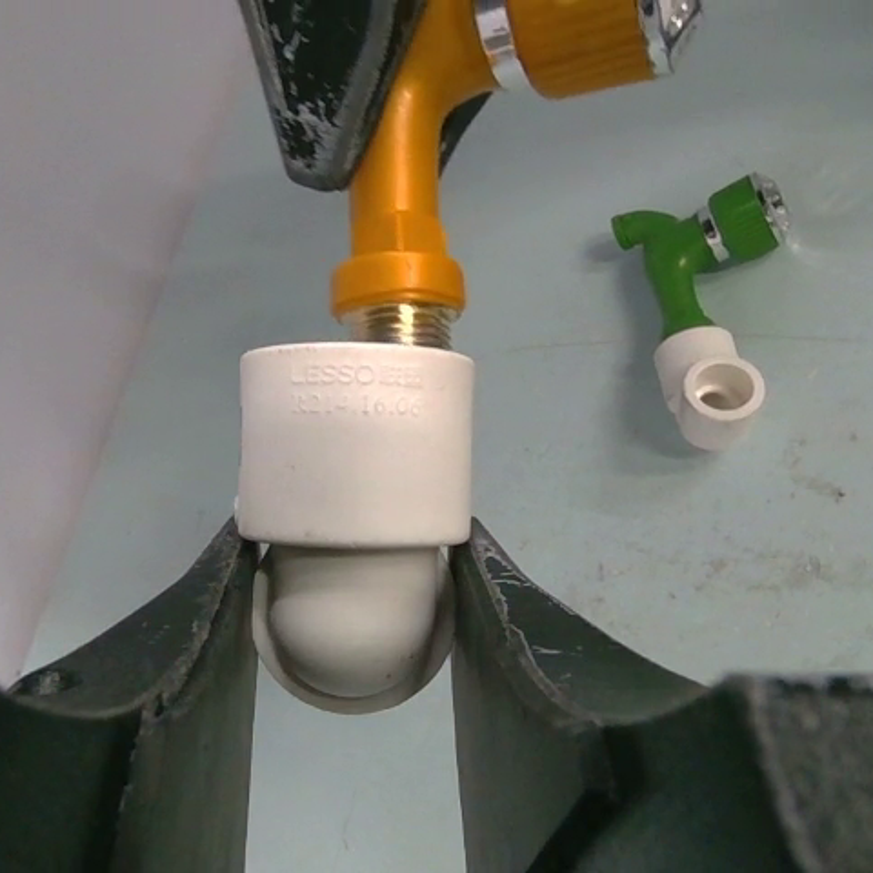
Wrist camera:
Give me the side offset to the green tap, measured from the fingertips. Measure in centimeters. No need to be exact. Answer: right by 18
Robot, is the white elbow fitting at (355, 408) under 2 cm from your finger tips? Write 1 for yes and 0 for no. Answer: 0
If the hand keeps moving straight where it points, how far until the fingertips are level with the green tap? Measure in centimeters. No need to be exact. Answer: 24
